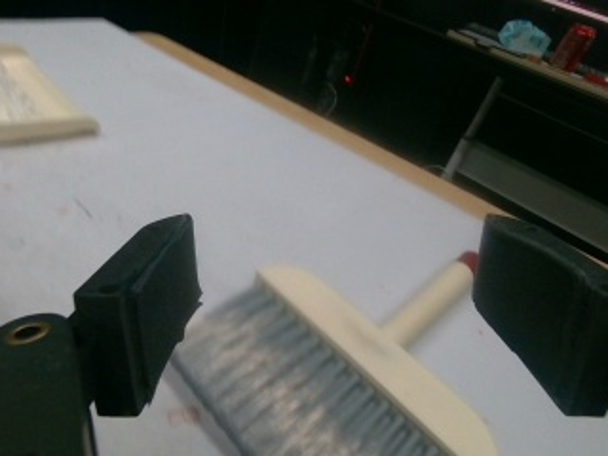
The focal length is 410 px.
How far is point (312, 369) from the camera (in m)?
0.21
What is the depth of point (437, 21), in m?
1.64
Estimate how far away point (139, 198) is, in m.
0.31
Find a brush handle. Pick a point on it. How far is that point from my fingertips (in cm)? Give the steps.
Where the fingertips would meet: at (336, 251), depth: about 11.2 cm
Brush handle: at (445, 289), depth: about 31.8 cm
Ahead = object depth - fingertip depth = 31.8 - 11.2 = 20.6 cm
Right of the fingertips: about 10.1 cm
Down from the fingertips: about 4.1 cm
Total distance = sqrt(ahead^2 + right^2 + down^2) = sqrt(20.6^2 + 10.1^2 + 4.1^2) = 23.3 cm
